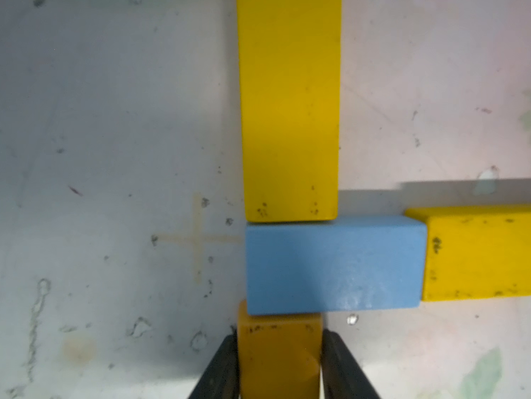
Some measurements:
1. which direction should the robot hand go, and how much, to face the long yellow block @ (289, 95) straight on
Give it in cm.
0.2 centimetres to the right, then 8.2 centimetres up
2. Determine the lateral and vertical displacement of the end effector required to align it with the light blue block @ (333, 264) in the end effector's frame. Give it in cm.
1.6 centimetres to the right, then 3.7 centimetres up
3. camera to the light blue block @ (333, 264) distance pls
Give it in cm.
Approx. 7.5 centimetres
4. Please find the distance between the amber block @ (280, 360) and the gripper's fingertips. Give it in cm.
Approx. 1.6 centimetres
5. What forward advance puts the fingertips level with the long yellow block @ (289, 95)? Give it in cm.
Approx. 1.0 centimetres
